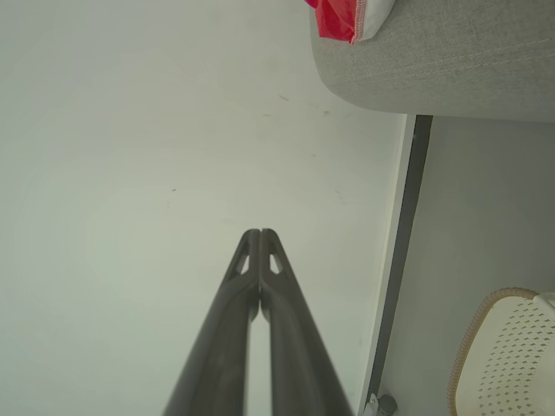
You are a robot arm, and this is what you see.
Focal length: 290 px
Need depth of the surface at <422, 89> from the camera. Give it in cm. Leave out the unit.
24.7
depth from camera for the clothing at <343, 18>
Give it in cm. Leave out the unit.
23.2
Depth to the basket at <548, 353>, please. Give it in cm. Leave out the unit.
38.9
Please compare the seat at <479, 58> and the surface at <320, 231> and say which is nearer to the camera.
seat at <479, 58>
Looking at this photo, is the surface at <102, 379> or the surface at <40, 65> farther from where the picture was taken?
surface at <102, 379>
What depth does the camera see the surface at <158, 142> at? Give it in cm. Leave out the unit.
58.6
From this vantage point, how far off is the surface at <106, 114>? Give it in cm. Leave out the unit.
55.4
